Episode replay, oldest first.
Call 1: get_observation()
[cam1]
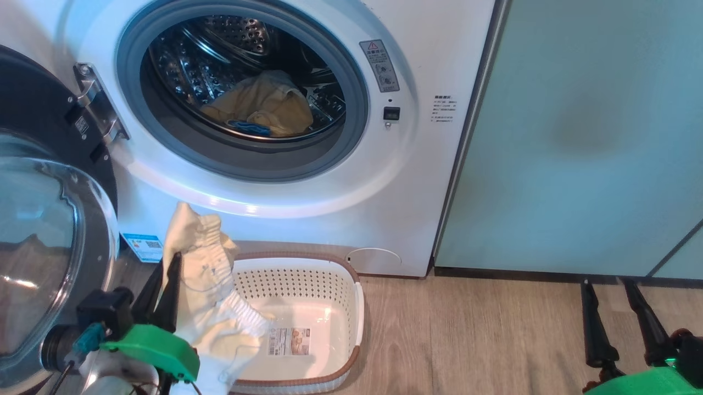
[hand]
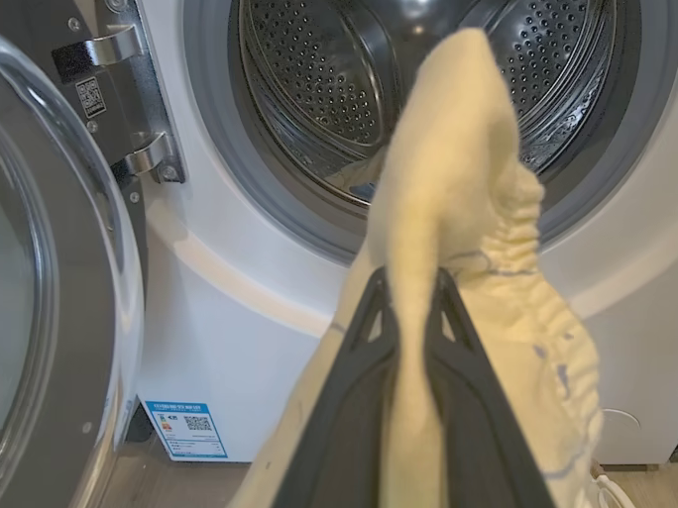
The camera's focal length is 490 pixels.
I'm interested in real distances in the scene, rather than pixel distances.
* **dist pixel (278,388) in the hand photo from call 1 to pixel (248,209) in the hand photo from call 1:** 216 mm
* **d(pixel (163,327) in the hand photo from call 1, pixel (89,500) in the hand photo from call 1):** 230 mm
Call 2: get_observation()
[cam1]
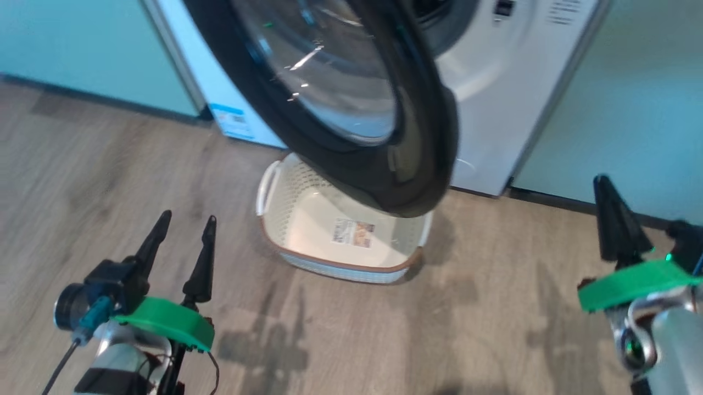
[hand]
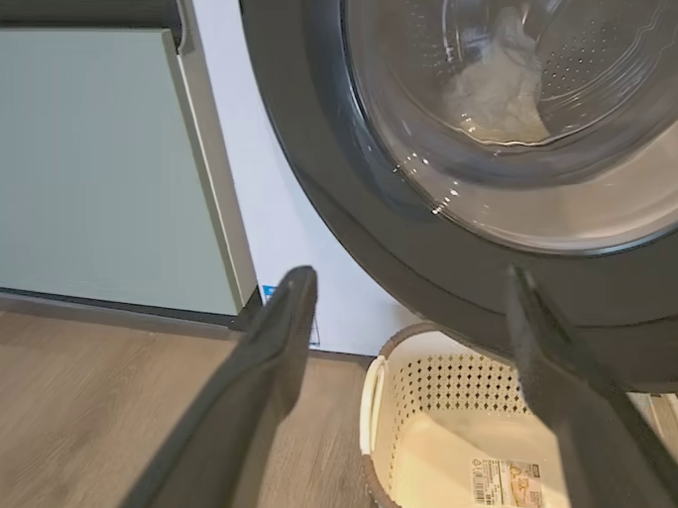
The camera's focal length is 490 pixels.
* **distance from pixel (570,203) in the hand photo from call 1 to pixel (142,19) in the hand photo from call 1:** 332 mm
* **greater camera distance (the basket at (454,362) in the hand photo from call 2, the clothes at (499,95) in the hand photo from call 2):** the basket
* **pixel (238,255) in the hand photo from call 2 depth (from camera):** 659 mm
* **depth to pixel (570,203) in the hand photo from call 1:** 362 mm
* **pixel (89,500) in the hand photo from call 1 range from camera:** 268 mm
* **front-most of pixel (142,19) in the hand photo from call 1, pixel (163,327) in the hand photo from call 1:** pixel (142,19) in the hand photo from call 1
